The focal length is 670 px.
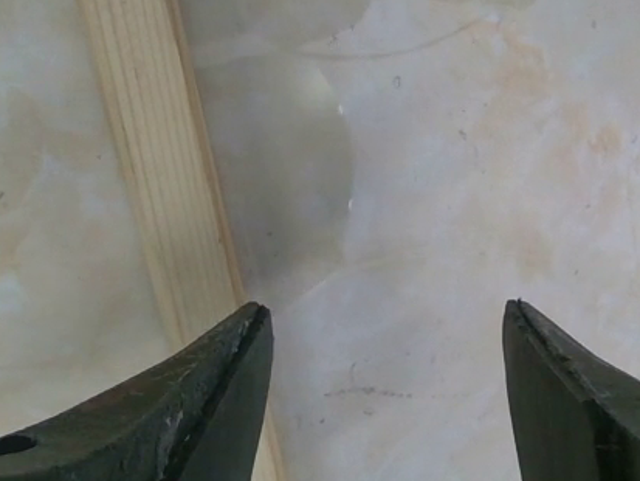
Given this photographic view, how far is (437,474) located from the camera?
237 millimetres

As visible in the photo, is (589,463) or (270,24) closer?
(589,463)

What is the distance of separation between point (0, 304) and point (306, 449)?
0.317 feet

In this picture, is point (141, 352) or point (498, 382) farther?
point (498, 382)

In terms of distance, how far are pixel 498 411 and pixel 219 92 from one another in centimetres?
15.4

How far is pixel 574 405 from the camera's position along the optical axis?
0.289 ft

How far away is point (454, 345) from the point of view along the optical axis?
0.22 m

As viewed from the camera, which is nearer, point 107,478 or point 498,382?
point 107,478

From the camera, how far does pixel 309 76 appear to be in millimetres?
175

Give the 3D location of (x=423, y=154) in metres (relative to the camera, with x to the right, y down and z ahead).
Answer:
(0.031, -0.025, 0.196)

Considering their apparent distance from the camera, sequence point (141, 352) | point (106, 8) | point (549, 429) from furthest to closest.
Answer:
point (141, 352) → point (106, 8) → point (549, 429)

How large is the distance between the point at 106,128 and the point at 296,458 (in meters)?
0.11

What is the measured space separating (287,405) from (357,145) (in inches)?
3.12

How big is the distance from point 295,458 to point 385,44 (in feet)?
0.41

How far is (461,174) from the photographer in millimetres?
204

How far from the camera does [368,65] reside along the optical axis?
18.1cm

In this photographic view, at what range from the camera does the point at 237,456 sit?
0.392 ft

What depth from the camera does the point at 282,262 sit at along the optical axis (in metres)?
0.19

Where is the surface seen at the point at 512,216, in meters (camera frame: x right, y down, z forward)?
(0.064, -0.008, 0.218)

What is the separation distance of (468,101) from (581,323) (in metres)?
0.11

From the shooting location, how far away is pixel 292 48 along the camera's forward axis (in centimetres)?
17.1

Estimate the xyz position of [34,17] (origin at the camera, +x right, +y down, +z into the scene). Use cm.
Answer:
(-5.9, -4.7, 14.7)

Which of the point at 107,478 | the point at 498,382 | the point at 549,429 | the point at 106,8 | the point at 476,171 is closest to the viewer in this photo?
the point at 107,478
